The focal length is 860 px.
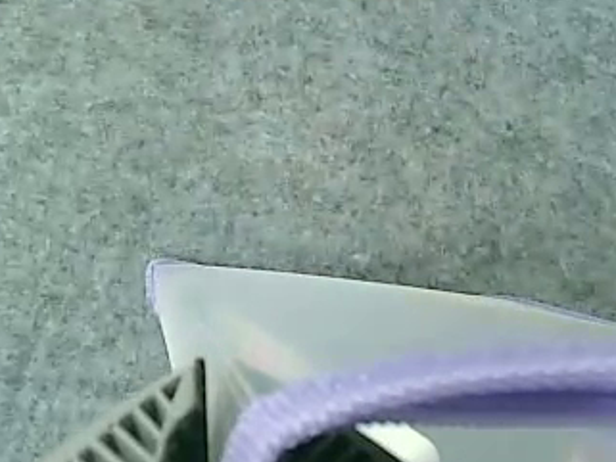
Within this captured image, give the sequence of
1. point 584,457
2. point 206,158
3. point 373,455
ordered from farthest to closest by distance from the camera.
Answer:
point 206,158
point 584,457
point 373,455

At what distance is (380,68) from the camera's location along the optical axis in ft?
1.12

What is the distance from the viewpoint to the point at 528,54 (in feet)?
1.17

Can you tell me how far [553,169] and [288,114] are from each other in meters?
0.10

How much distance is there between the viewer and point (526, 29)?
359 millimetres

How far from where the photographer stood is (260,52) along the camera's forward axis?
336 millimetres

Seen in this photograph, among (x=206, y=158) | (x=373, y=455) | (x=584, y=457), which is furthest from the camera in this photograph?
(x=206, y=158)

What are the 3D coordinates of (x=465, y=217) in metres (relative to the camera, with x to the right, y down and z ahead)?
(0.059, -0.005, 0.328)

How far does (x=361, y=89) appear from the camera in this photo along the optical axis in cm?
33.8

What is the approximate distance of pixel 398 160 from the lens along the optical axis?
331 mm

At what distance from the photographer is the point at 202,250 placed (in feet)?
1.01

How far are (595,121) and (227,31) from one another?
15.0 cm

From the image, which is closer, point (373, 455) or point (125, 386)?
point (373, 455)

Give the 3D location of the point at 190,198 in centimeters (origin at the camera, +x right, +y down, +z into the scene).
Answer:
(-4.2, -1.2, 31.2)

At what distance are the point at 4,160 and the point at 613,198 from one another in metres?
0.23

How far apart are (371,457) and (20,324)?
0.670 ft

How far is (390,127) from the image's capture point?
33.5cm

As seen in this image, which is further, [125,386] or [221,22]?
[221,22]

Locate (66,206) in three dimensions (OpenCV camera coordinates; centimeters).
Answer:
(-8.5, -0.9, 30.4)

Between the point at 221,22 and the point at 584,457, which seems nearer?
the point at 584,457

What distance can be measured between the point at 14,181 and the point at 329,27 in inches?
5.30

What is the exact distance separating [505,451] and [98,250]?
0.15 meters

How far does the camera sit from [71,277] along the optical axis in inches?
11.65
